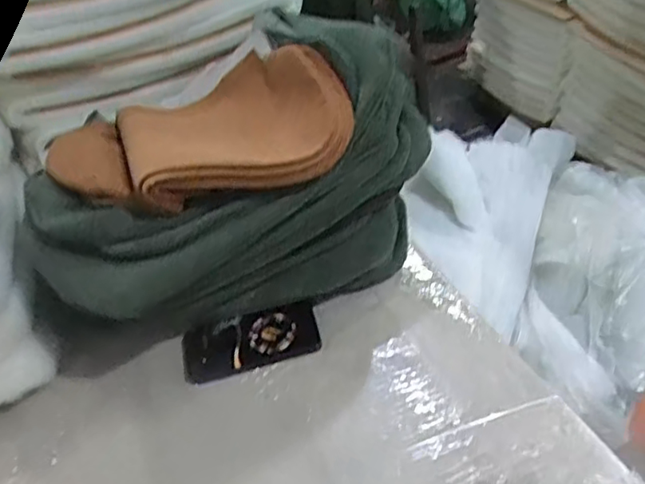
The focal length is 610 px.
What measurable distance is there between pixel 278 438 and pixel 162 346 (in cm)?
20.7

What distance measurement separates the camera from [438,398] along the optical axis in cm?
67.9

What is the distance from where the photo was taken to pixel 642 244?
1358 millimetres

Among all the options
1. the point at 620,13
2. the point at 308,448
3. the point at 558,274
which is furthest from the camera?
the point at 620,13

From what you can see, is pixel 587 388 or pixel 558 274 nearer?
pixel 587 388

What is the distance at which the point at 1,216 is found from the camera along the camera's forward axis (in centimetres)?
76.8

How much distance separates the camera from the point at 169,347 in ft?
2.534

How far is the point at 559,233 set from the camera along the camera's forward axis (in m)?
1.354

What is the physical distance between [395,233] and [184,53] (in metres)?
0.405

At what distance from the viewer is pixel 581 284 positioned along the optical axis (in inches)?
53.17

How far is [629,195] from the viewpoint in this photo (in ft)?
5.260

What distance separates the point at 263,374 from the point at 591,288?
2.998ft

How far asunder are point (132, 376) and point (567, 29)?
1596mm

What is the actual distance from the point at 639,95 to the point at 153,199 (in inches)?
59.34

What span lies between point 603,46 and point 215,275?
145.1 cm

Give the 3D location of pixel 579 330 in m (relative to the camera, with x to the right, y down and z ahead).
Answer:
(0.587, 0.202, 1.395)

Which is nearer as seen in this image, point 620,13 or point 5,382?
point 5,382

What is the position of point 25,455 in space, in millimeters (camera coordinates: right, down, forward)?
(-325, 234, 669)

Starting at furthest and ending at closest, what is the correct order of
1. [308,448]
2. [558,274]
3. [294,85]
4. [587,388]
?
[558,274], [587,388], [294,85], [308,448]

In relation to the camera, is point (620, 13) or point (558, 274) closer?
point (558, 274)

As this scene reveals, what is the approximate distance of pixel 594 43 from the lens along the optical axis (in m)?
1.718

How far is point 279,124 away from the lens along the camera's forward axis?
27.60 inches

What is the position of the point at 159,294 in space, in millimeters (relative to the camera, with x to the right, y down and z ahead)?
(-177, 57, 662)
